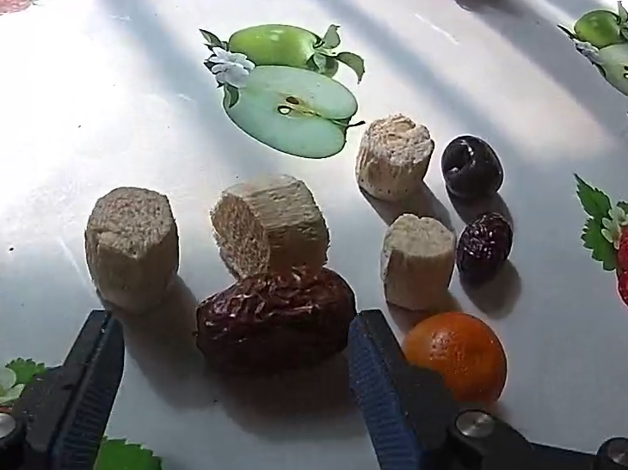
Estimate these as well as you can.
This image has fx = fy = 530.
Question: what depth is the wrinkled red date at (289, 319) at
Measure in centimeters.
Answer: 13.4 centimeters.

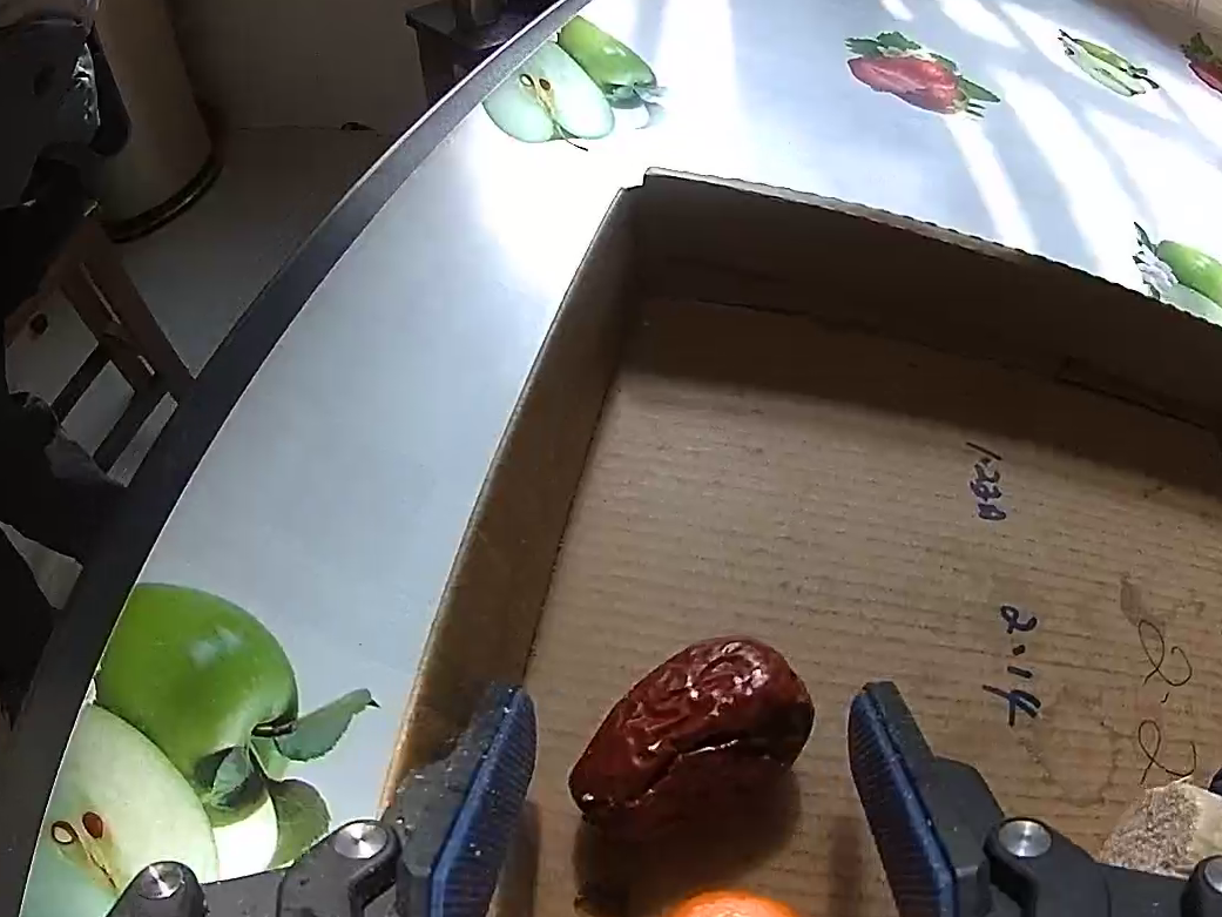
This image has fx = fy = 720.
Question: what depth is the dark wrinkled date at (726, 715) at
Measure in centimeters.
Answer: 11.4 centimeters.

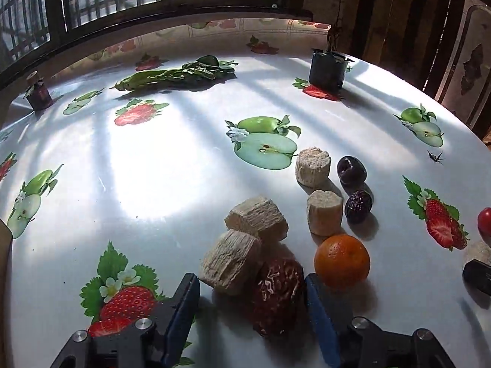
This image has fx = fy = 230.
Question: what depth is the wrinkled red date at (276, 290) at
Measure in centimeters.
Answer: 10.3 centimeters.

